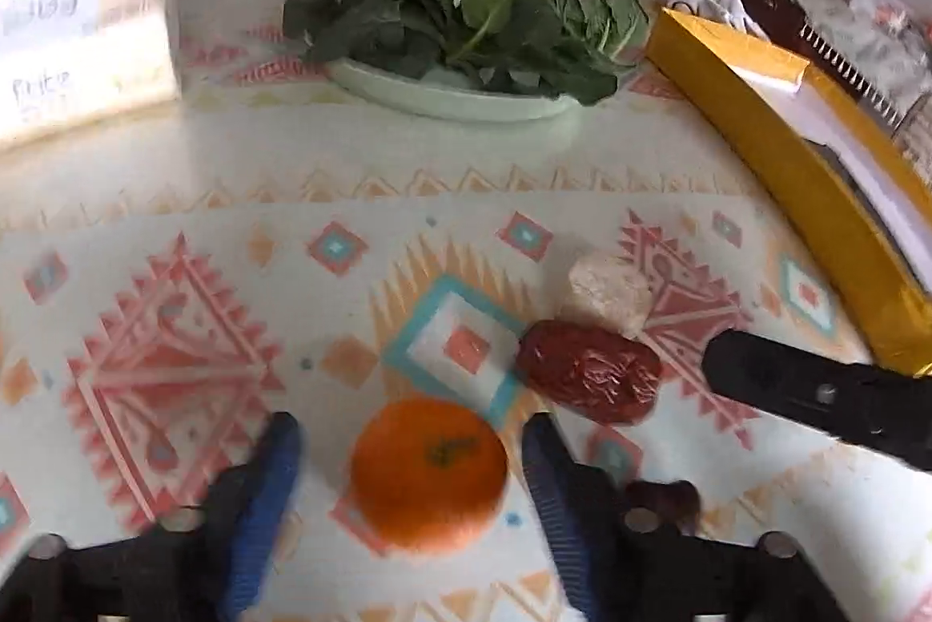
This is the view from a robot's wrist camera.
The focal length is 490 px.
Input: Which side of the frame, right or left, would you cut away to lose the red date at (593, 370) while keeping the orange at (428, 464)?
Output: Right.
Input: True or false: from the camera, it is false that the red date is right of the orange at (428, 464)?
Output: False.
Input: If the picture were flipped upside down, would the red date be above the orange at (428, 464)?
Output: No.
